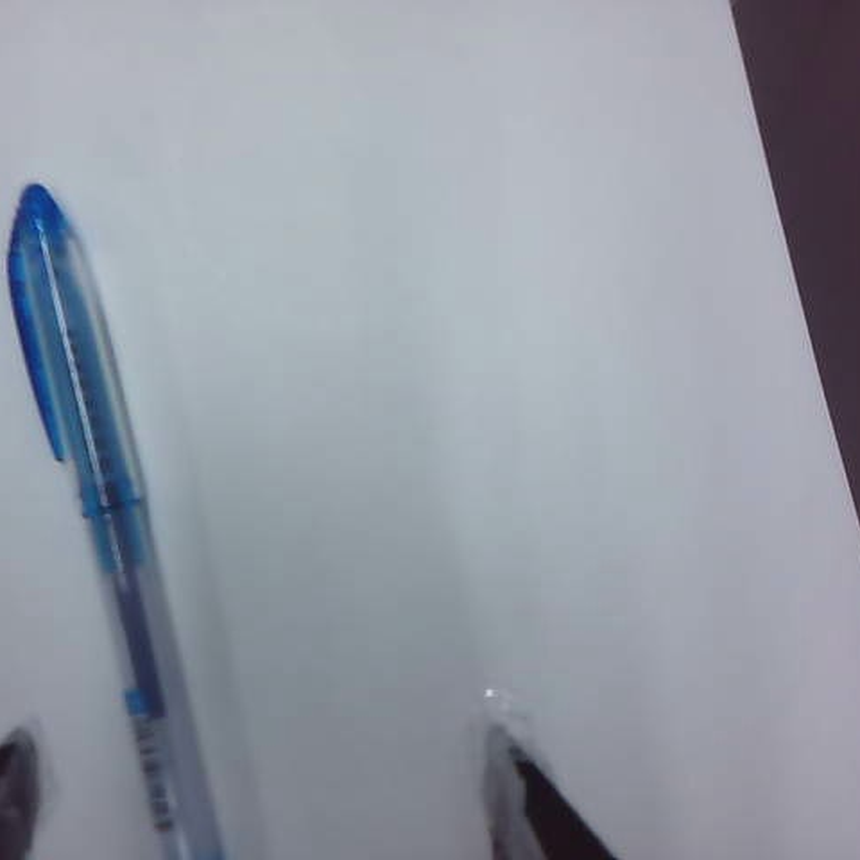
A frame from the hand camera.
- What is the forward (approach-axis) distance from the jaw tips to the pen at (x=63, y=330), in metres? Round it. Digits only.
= 0.10
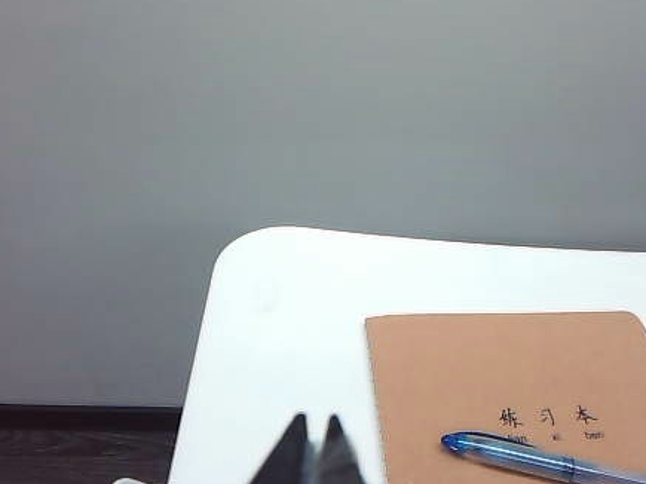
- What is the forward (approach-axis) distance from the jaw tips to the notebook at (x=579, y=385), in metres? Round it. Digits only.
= 0.22
